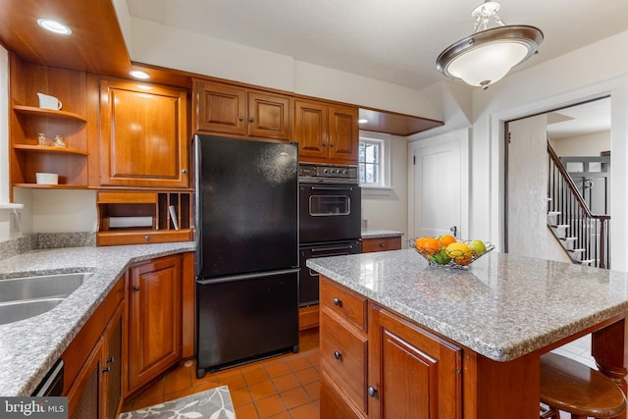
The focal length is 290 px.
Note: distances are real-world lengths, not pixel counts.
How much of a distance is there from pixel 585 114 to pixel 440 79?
9.19ft

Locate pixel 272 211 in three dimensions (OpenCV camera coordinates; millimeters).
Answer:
(-317, 15, 2230)

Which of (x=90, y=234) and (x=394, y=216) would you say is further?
(x=394, y=216)

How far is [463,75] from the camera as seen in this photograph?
1.38 metres

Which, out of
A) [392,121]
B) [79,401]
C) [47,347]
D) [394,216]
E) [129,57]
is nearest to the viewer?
[47,347]

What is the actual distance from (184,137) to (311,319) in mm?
1856

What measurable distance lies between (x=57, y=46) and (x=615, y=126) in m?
3.84

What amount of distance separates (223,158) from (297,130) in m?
0.80

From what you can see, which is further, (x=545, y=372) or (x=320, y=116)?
(x=320, y=116)

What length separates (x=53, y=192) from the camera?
6.99 feet

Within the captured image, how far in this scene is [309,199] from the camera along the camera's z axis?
100 inches

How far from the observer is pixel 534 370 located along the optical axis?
0.81 m

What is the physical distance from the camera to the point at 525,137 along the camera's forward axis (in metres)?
3.64

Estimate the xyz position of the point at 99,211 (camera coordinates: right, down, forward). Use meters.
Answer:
(-1.59, 0.01, 2.18)

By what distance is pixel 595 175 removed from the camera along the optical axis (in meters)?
4.97

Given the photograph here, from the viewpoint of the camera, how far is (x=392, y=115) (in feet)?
10.0

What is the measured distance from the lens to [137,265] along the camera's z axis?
178 centimetres

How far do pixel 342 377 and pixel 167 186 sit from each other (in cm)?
186

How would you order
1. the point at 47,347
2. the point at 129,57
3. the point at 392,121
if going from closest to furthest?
1. the point at 47,347
2. the point at 129,57
3. the point at 392,121

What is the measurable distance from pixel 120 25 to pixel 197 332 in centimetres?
194

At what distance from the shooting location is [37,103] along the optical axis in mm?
1981

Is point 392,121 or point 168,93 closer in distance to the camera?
point 168,93

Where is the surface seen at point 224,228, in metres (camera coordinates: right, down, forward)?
(-0.63, 0.13, 2.07)
